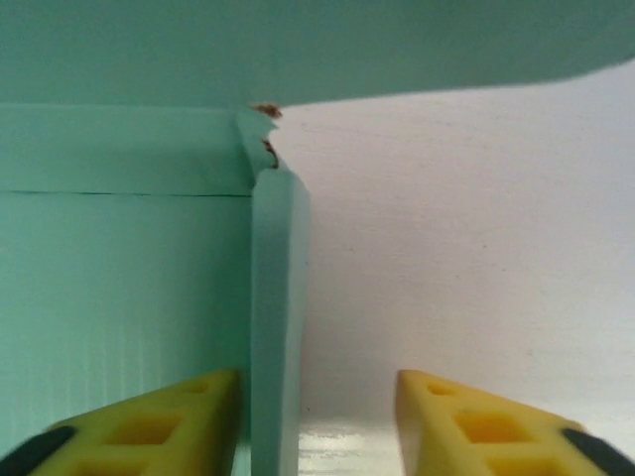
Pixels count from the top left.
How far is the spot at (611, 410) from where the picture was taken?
Roughly 10.2 centimeters
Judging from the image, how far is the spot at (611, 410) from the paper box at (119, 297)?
Roughly 13.1 centimeters
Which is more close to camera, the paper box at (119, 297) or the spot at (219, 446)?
The spot at (219, 446)
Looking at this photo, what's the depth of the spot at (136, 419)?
Roughly 6.9 centimeters
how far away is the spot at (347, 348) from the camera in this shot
Roughly 9.8 centimeters
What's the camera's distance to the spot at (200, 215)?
Roughly 9.5 centimeters
